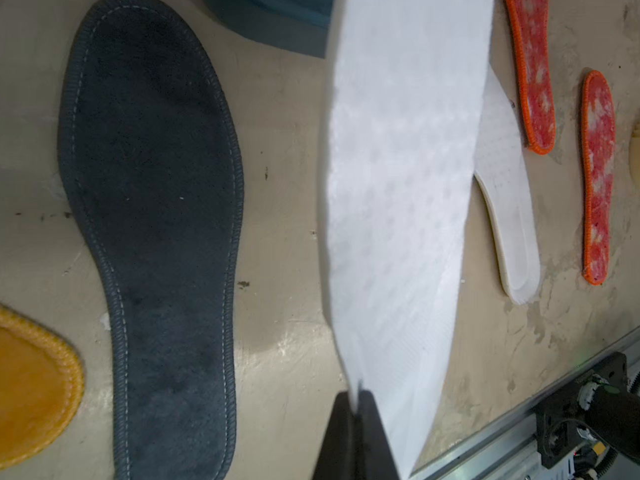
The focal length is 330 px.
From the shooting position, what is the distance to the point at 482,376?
31.9 cm

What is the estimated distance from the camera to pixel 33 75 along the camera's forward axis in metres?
0.167

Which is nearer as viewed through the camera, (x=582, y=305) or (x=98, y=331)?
(x=98, y=331)

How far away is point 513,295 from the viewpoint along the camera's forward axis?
0.315 meters

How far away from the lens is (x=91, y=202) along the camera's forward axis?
17.8cm

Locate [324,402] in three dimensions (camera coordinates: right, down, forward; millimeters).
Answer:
(5, 107, 246)

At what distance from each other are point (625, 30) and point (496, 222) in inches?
13.96

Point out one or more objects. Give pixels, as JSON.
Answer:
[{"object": "white insole", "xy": [405, 158]}]

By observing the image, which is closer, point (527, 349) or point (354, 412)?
point (354, 412)

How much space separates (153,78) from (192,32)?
35 millimetres

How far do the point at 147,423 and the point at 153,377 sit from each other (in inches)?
0.93

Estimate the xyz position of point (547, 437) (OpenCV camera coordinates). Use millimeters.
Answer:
(253, 204, 357)

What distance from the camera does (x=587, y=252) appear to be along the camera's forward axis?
372 millimetres

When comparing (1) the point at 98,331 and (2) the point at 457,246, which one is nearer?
(2) the point at 457,246

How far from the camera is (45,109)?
0.170m

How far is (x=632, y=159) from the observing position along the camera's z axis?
0.409 metres

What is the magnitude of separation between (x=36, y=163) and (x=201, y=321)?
0.349ft

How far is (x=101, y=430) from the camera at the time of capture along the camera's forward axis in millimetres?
196
